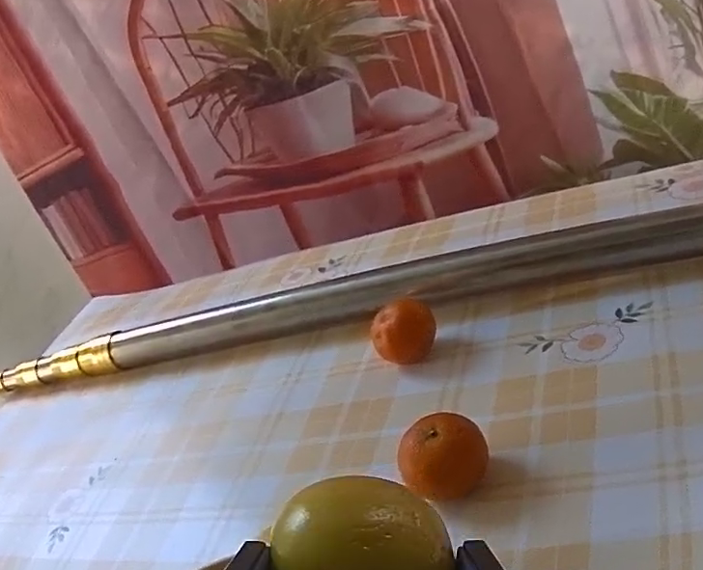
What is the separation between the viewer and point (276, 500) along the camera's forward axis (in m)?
0.33

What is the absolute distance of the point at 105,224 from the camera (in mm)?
1057

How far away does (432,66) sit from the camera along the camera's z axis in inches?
30.70

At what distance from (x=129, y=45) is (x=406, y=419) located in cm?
71.8

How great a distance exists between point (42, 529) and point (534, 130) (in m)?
0.64

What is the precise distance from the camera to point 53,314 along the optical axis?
4.508 ft

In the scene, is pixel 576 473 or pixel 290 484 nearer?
pixel 576 473

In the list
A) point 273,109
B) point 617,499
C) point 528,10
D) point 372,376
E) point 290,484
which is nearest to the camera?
point 617,499

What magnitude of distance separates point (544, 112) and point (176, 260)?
572mm

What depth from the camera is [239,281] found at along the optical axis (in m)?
0.59

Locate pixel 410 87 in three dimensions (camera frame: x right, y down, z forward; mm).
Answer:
(66, -226, 801)

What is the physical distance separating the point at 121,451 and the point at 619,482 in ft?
1.02

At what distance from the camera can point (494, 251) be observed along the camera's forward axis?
0.40 meters

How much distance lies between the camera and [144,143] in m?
0.95

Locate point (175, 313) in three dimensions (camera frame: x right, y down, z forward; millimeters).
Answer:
(-148, 22, 596)

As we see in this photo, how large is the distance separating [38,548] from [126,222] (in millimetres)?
722

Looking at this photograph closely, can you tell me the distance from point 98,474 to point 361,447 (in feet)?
0.62

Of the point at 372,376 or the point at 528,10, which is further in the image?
the point at 528,10

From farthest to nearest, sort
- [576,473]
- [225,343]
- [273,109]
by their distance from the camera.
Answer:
[273,109], [225,343], [576,473]

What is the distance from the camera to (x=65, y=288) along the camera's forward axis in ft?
4.49

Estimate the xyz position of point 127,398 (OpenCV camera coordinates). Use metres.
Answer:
(-0.159, 0.078, 0.494)

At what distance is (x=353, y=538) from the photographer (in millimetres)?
121

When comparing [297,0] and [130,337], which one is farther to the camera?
[297,0]
